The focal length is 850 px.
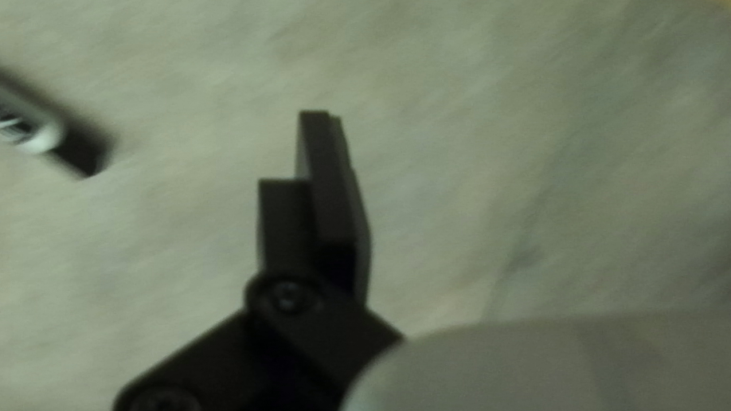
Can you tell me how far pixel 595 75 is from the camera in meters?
0.477

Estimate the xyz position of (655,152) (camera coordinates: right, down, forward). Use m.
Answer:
(0.169, -0.033, 0.545)

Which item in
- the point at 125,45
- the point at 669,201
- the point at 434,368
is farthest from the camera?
the point at 669,201

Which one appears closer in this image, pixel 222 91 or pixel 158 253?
pixel 222 91

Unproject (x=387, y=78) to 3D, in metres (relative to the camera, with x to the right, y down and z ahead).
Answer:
(0.010, -0.061, 0.414)

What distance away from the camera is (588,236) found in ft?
1.879

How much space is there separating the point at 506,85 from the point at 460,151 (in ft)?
0.141

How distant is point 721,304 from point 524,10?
1.216 feet

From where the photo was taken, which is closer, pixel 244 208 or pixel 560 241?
pixel 244 208

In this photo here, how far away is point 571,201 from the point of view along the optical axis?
0.541 m

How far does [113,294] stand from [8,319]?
5.3 centimetres

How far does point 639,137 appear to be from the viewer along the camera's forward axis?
0.528 meters

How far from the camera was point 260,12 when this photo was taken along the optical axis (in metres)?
0.358

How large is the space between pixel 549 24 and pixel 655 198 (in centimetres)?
18.4

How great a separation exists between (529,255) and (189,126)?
0.852 feet

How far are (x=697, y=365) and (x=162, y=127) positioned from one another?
316 mm

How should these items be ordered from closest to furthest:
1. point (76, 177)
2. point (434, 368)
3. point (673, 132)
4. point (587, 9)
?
point (434, 368) < point (76, 177) < point (587, 9) < point (673, 132)

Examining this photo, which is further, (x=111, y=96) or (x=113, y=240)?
(x=113, y=240)

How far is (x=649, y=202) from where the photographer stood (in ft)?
1.889

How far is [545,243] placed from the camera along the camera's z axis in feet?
1.826

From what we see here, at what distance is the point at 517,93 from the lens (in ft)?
1.508

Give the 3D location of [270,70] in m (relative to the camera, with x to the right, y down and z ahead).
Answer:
(-0.043, -0.061, 0.380)

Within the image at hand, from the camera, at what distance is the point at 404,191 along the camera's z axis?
0.471 metres
